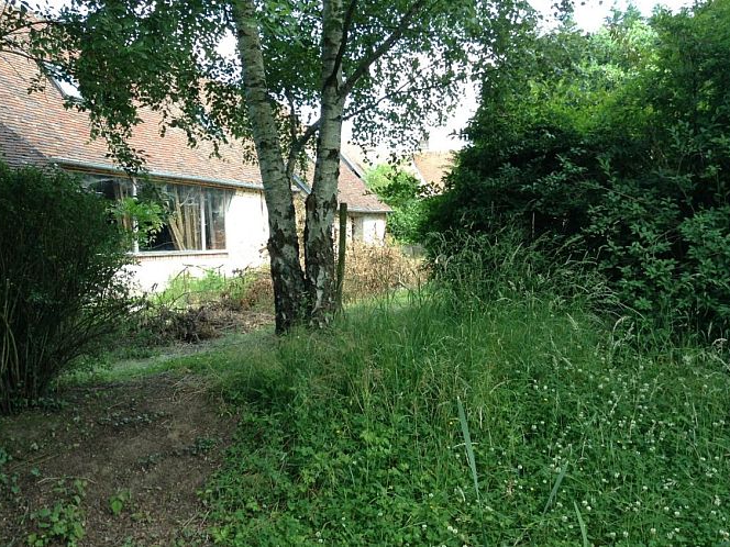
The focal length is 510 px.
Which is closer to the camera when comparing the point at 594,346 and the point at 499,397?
the point at 499,397

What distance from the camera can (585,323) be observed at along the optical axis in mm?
4615

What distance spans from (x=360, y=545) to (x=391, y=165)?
20.5 feet

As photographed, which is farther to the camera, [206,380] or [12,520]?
[206,380]

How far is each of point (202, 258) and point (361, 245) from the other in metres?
5.10

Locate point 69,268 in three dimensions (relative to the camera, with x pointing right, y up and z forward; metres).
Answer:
(-2.15, 0.04, 3.69)

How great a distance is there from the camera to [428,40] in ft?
22.8

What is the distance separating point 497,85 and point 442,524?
5442mm

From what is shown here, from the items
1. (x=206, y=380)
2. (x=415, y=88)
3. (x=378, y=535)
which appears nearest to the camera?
(x=378, y=535)

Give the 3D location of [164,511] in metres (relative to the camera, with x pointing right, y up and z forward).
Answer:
(-1.24, -1.47, 3.15)

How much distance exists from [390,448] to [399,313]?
159 cm

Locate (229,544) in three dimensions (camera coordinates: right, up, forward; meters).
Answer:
(-0.78, -1.56, 2.94)

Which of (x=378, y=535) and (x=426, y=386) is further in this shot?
(x=426, y=386)

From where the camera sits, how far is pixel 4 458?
3.22 meters

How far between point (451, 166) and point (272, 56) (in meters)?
2.93

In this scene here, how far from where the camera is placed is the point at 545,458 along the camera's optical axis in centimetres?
334

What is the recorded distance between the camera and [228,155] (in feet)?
54.1

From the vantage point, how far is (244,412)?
3907 mm

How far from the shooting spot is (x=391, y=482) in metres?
3.23

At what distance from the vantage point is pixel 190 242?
14385mm

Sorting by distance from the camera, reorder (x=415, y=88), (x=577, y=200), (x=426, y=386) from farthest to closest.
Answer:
1. (x=415, y=88)
2. (x=577, y=200)
3. (x=426, y=386)

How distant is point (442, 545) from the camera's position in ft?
9.08

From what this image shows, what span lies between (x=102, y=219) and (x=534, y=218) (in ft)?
14.9
